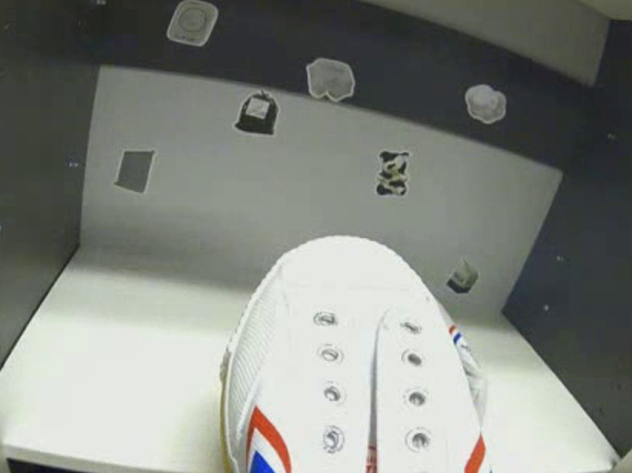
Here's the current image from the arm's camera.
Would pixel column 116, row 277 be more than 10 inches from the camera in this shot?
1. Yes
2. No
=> 1. Yes
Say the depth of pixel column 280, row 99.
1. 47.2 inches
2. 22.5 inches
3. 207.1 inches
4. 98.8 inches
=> 2. 22.5 inches
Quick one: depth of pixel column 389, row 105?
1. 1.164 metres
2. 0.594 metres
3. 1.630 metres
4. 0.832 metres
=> 2. 0.594 metres
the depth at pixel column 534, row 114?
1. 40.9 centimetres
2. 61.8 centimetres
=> 2. 61.8 centimetres
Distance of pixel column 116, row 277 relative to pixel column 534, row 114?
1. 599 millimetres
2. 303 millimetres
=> 1. 599 millimetres
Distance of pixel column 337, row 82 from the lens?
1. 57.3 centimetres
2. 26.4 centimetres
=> 1. 57.3 centimetres
